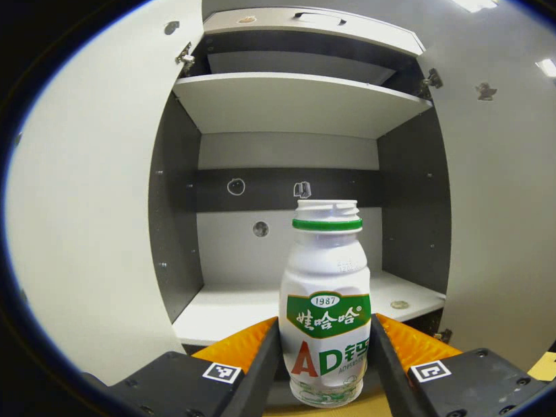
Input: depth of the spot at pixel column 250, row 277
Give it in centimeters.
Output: Around 54.7 cm.
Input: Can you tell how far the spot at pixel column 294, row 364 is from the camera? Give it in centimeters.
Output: Around 10.8 cm.
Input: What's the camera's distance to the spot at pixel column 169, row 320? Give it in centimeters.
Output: Around 24.3 cm.
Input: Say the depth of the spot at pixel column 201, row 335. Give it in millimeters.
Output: Around 267 mm.
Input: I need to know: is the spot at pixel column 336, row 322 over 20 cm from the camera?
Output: No.
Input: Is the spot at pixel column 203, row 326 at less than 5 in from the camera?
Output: No.
